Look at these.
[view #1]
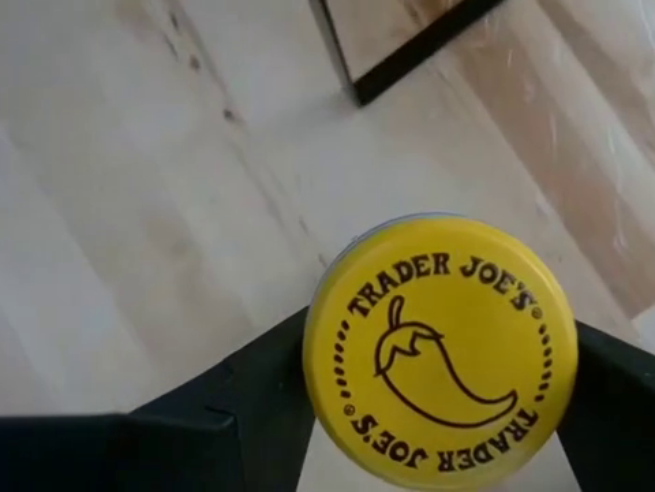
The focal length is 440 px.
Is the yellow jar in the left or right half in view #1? right
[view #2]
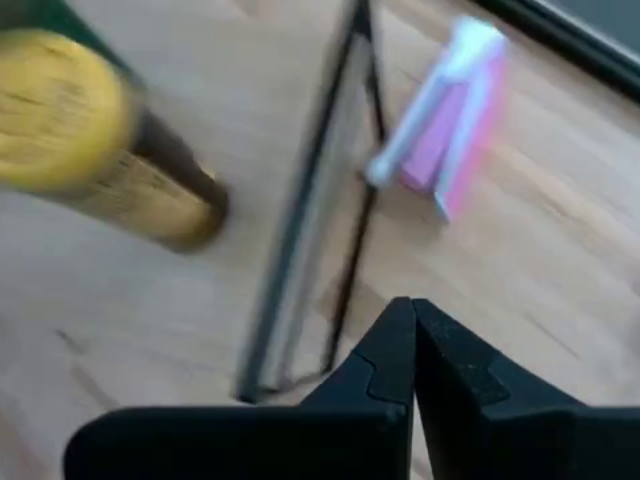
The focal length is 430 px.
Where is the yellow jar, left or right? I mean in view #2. left
